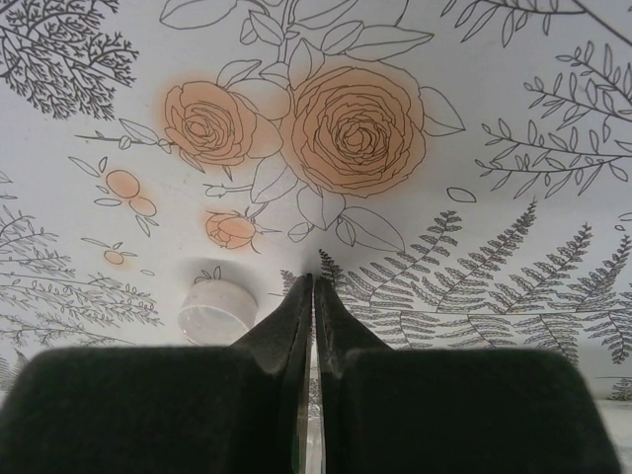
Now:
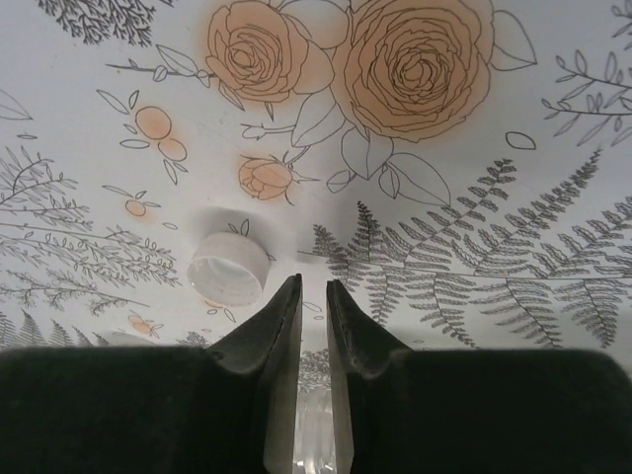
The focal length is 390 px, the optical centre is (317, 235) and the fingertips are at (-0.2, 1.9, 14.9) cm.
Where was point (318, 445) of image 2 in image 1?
out of view
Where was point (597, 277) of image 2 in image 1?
[552, 313]
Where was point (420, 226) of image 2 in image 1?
[379, 270]
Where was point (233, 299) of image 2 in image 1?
[212, 338]
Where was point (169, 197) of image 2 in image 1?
[144, 247]
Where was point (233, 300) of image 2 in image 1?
[212, 339]
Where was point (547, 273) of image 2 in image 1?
[505, 309]
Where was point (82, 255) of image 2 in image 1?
[67, 299]
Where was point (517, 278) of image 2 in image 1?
[478, 315]
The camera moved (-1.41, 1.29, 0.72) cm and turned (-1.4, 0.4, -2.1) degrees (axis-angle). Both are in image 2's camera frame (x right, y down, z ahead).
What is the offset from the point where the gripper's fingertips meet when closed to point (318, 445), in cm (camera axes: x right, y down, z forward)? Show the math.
Same point in image 1: out of view, so can't triangulate
Depth ≈ 17.9 cm
Right of the camera ≈ 0.0 cm
Down from the camera ≈ 9.8 cm
Offset = (right, down, depth) - fingertips = (0.0, 9.8, 17.9) - (-0.2, 1.9, 14.9) = (0.2, 7.9, 3.0) cm
Would closing now pinch that exact spot? no
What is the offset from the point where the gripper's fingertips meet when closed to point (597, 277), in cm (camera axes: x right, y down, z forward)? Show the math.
Same point in image 1: (552, 313)
Lens distortion: small
Corrected for the turn = (552, 313) rotated by (1.4, -0.4, 2.1) degrees = (544, 311)
Disparity in x = 544 - 597 = -53 px
Pixels from centre = 544 - 317 = 227 px
Depth = (focal length · move right - pixels from centre · move ahead) / disparity = (390 · (-1.41) - 227 · 0.72) / (-53) = (-549.9 - 163.44) / (-53) = -713.34 / (-53) = 13.5 cm
Right of the camera = (x - centre x) · depth / focal length = (597 - 317) · 13.5 / 390 = 9.7 cm
Down from the camera = (y - centre y) · depth / focal length = (277 - 235) · 13.5 / 390 = 1.5 cm
Offset = (right, down, depth) - fingertips = (9.7, 1.5, 13.5) - (-0.2, 1.9, 14.9) = (9.9, -0.4, -1.4) cm
Would closing now pinch that exact spot? no
